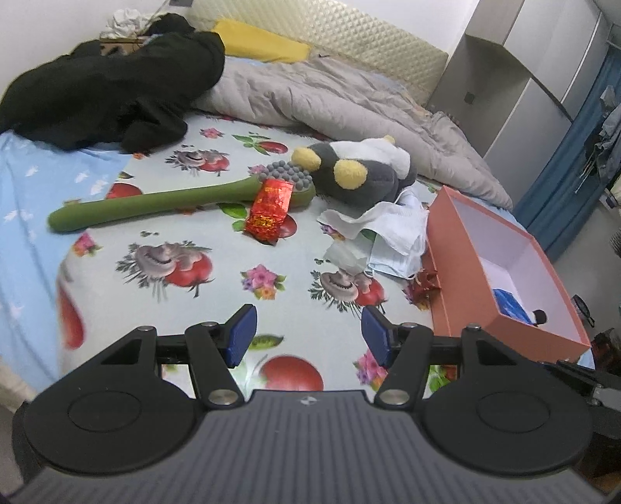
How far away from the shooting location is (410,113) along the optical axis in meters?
1.04

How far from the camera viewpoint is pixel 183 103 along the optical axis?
21.02 inches

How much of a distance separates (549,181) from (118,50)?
9.754 ft

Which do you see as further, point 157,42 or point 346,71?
point 346,71

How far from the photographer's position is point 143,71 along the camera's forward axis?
1.402 feet

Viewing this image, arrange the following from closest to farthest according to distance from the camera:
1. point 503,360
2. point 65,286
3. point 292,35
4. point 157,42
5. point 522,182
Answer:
point 503,360
point 65,286
point 157,42
point 292,35
point 522,182

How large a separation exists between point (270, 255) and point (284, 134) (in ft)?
1.44

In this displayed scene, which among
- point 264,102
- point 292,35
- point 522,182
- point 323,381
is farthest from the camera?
point 522,182

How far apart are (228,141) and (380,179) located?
343 millimetres

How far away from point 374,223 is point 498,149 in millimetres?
1962

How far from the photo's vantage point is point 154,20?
3.936 ft

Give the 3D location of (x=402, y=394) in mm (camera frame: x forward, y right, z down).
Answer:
(60, 22, 36)

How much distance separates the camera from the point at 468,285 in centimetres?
36.4

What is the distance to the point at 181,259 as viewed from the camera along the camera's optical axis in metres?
0.35

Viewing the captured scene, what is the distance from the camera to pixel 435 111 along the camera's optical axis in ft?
6.55

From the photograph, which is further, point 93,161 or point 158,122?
point 158,122

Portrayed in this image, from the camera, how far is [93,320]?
235mm

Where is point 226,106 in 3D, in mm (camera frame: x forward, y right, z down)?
(680, -217, -357)

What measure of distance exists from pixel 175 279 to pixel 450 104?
94.33 inches

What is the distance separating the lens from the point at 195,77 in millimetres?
521

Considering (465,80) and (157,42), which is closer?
(157,42)

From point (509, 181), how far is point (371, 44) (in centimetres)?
157.0

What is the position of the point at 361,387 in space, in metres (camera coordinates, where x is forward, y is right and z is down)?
(0.300, 0.060, 0.166)
